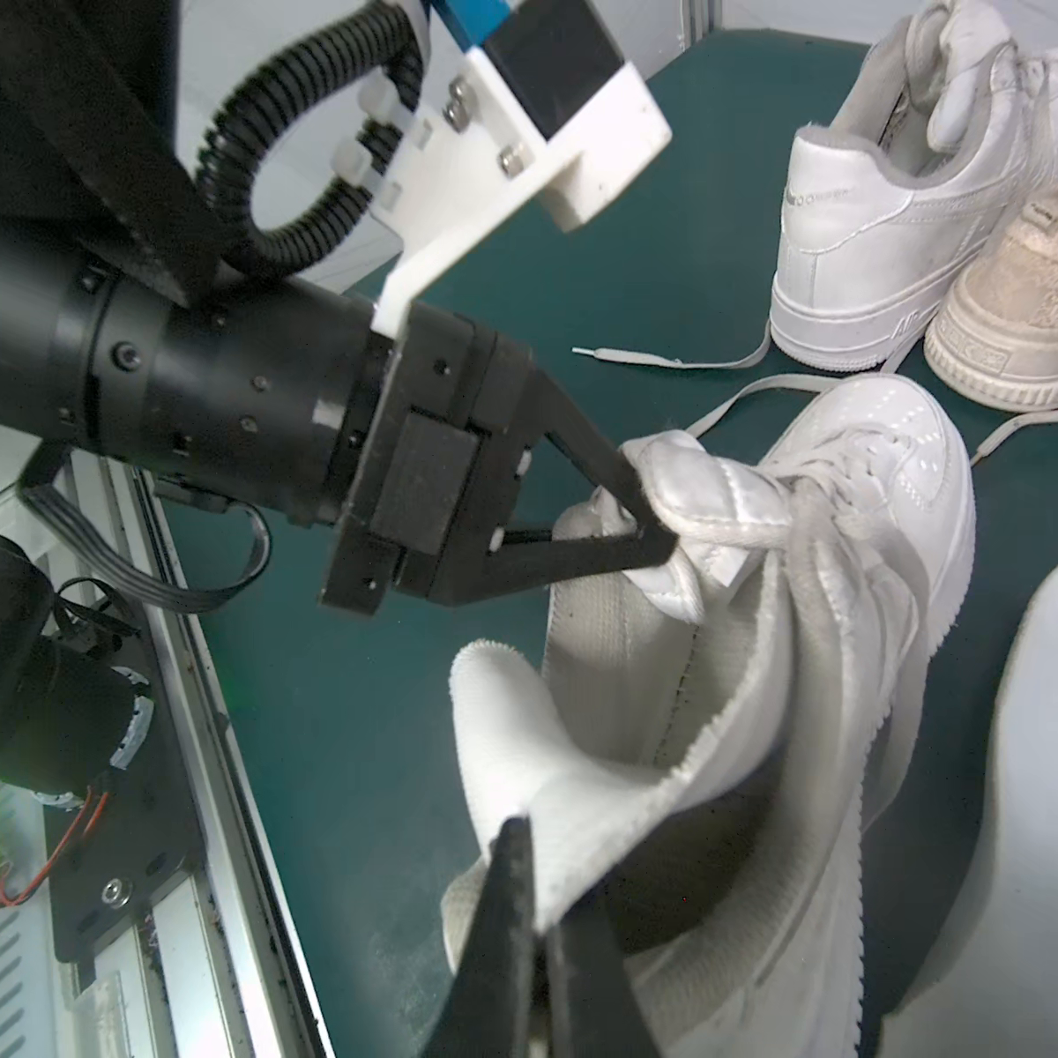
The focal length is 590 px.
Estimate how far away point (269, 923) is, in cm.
26.6
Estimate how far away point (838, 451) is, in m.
0.201
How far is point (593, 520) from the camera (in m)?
0.179
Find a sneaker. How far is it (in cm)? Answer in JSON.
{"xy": [964, 122], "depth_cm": 30.6}
